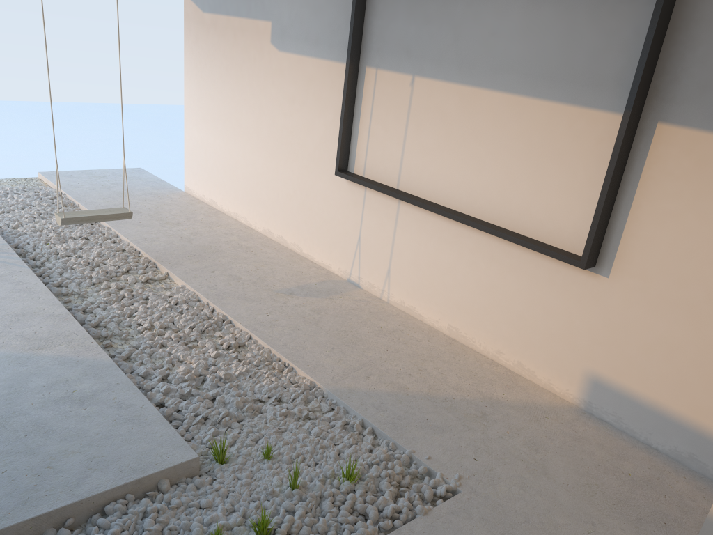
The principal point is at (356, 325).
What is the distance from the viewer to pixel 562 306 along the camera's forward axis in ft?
10.7

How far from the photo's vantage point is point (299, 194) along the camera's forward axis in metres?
4.79

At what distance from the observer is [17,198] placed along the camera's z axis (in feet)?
18.0

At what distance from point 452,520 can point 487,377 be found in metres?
1.23

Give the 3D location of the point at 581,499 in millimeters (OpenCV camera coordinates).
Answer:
(956, 739, 2609)

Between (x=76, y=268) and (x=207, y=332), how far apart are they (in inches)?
50.7

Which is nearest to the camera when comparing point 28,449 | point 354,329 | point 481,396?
point 28,449

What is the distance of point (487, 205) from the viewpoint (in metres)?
3.46

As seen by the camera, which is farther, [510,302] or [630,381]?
[510,302]

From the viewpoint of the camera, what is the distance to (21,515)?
2092 mm

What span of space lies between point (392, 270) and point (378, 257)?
6.2 inches

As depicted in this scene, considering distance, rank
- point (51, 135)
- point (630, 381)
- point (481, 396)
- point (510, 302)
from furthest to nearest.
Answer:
point (51, 135)
point (510, 302)
point (481, 396)
point (630, 381)

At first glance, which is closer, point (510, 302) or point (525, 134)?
point (525, 134)

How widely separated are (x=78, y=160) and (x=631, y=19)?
913 centimetres

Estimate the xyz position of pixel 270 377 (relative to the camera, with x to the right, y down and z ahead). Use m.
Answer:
(-0.45, 0.28, 3.24)

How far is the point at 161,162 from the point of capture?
33.9 feet

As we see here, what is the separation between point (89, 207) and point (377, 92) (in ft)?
9.64

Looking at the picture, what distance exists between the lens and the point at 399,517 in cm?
242

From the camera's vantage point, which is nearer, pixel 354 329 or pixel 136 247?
pixel 354 329

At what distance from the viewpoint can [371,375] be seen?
3.34 m

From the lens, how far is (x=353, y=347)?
11.9 feet

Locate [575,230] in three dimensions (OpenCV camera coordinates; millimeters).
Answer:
(1100, -479, 3089)

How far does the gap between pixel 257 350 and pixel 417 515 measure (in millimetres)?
1477
